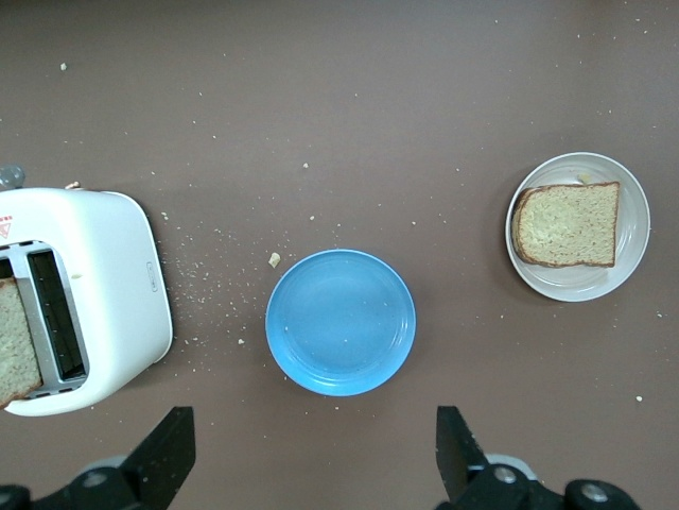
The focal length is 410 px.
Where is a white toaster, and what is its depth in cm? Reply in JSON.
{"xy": [79, 247], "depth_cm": 38.6}
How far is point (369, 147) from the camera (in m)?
0.544
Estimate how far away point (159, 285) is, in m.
0.524
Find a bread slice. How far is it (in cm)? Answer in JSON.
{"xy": [562, 222], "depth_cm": 54.1}
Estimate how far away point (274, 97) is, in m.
0.533
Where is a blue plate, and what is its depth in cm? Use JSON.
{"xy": [341, 312], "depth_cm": 55.8}
